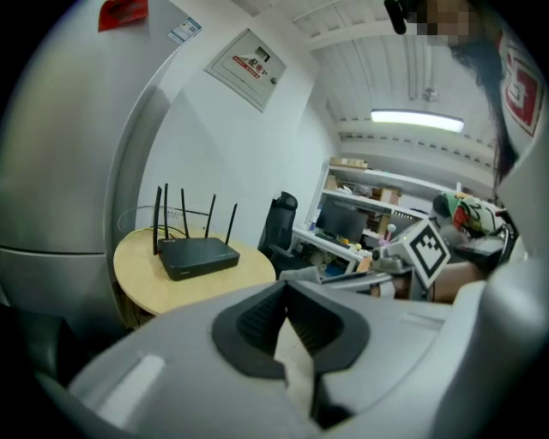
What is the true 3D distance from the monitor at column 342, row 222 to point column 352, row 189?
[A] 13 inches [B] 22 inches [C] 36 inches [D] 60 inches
C
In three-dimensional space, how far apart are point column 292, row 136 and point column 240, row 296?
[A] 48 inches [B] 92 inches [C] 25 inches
A
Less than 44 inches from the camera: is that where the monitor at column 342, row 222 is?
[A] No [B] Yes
A
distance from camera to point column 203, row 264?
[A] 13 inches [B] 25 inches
A
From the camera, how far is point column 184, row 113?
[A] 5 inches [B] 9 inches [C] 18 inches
C
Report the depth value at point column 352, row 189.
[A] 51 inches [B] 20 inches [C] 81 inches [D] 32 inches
C
